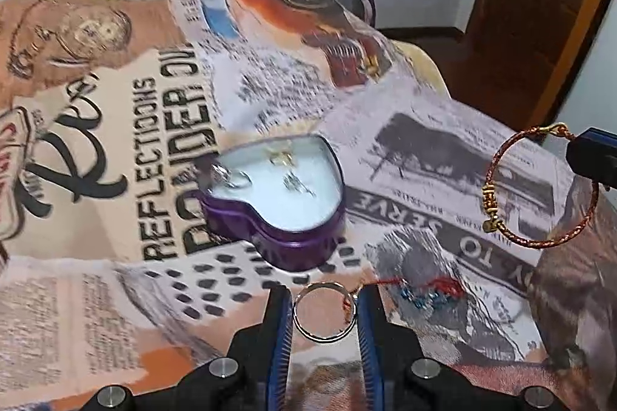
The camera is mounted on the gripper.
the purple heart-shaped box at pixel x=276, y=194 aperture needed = 9.1 cm
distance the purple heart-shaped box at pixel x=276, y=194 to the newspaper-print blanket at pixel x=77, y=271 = 13.8 cm
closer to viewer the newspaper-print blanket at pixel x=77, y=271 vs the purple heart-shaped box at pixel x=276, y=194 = The newspaper-print blanket
